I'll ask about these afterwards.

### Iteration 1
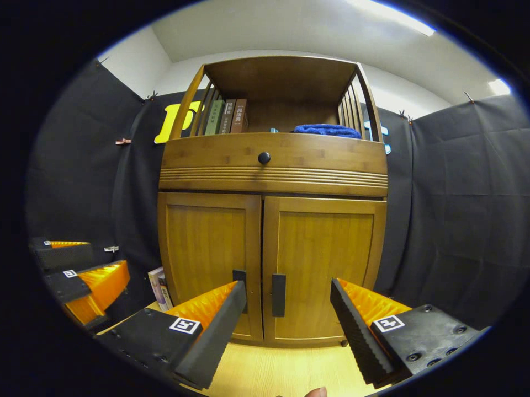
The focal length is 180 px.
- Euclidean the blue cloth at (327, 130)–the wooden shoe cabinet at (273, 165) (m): 0.215
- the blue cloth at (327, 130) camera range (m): 0.434
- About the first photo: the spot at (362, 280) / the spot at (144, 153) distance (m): 1.221
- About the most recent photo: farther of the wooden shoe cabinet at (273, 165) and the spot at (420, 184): spot at (420, 184)

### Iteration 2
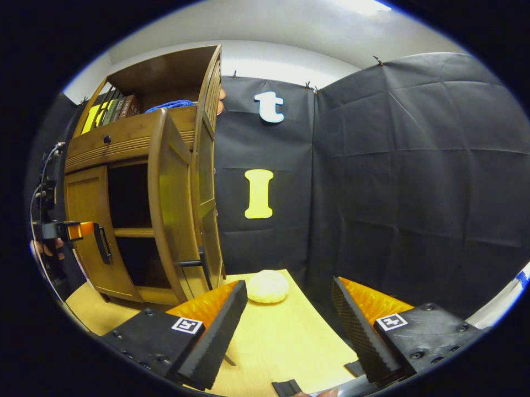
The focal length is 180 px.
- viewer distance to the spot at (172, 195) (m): 0.187

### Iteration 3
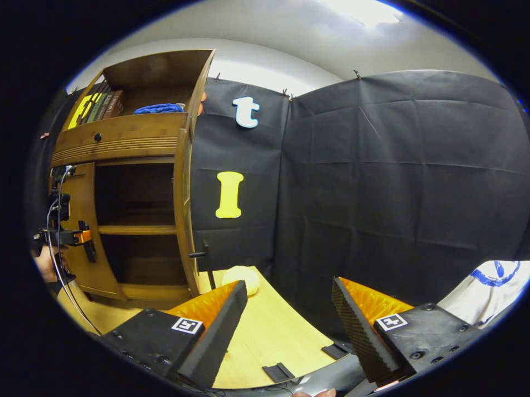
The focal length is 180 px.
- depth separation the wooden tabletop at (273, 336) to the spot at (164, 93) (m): 0.291
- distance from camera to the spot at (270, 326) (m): 0.381

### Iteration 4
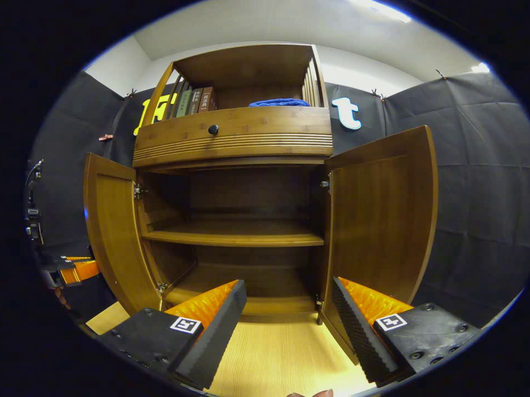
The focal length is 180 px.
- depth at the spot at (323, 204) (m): 0.416

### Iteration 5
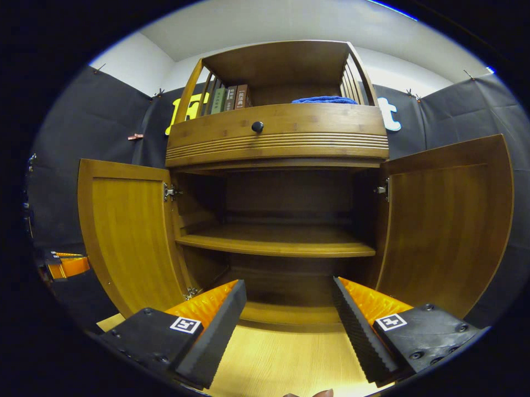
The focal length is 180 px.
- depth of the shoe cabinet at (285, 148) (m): 0.330
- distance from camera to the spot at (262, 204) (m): 0.714
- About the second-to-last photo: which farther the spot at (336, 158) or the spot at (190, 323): spot at (336, 158)
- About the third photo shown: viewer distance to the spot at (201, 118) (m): 0.876
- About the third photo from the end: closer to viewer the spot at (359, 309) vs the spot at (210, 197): spot at (359, 309)
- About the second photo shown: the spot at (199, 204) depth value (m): 0.368
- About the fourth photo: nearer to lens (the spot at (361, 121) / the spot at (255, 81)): spot at (255, 81)
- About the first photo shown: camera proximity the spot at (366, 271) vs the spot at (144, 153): spot at (366, 271)
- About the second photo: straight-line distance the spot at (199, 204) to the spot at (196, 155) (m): 0.122
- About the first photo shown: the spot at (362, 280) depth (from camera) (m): 0.319
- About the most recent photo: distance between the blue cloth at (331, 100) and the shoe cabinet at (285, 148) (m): 0.227
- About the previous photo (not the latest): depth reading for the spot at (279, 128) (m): 0.365
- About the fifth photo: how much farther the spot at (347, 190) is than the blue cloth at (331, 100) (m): 0.277
